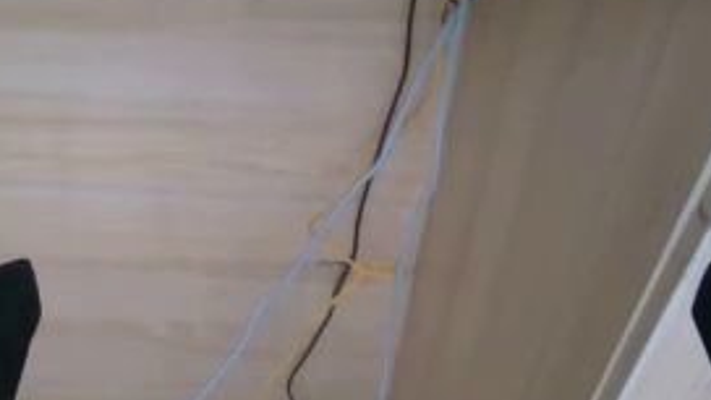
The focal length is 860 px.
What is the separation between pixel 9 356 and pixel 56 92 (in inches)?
33.69

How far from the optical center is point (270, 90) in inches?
36.45

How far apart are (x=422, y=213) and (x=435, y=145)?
0.309 feet

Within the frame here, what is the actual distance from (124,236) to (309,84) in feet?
0.973

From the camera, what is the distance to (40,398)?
1.209m

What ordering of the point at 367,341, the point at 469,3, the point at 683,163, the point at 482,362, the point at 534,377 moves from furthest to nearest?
the point at 367,341 → the point at 469,3 → the point at 482,362 → the point at 534,377 → the point at 683,163

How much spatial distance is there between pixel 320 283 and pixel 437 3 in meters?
0.382

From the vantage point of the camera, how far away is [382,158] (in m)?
0.970

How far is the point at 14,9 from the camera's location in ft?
2.823

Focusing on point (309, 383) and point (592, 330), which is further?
point (309, 383)

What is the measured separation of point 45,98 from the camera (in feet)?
3.012

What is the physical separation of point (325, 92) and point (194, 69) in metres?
0.135

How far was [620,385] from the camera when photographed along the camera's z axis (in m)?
0.481

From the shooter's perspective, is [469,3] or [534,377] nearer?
[534,377]

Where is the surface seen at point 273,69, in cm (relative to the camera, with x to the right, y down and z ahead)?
(-8.2, -12.7, 91.1)

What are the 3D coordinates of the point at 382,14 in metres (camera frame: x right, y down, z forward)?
(0.027, -0.173, 0.881)

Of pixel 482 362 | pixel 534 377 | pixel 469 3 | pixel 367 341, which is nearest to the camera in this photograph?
pixel 534 377

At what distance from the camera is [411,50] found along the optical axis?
2.956ft

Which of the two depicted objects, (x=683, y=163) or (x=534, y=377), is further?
(x=534, y=377)

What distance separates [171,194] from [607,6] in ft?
1.921

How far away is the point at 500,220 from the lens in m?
0.727

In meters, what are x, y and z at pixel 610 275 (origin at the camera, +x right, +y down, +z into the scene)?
(0.144, 0.045, 0.501)

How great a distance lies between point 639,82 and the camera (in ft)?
1.607
